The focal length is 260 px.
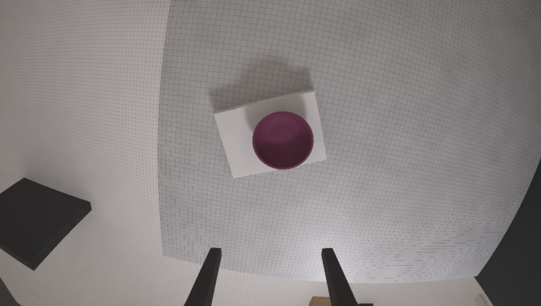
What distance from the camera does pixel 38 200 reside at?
132.4 cm

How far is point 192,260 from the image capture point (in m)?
0.505

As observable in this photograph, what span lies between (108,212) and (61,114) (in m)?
0.766

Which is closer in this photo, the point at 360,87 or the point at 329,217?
the point at 360,87

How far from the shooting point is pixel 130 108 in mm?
1271

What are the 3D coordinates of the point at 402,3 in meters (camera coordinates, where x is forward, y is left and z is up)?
(0.314, -0.206, 0.234)

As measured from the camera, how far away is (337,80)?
36.5 centimetres

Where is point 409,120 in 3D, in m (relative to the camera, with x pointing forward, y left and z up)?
(0.382, -0.232, 0.055)

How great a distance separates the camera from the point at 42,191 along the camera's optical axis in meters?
1.426

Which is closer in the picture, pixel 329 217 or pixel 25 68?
pixel 329 217

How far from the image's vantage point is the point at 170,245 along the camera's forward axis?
1.613ft

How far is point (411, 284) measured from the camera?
173.8cm

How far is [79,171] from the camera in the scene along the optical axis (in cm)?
143.2

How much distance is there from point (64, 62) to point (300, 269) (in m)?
1.722

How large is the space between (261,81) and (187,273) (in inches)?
70.66

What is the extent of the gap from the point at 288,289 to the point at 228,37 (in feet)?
6.067

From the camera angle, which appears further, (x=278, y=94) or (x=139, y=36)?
(x=139, y=36)
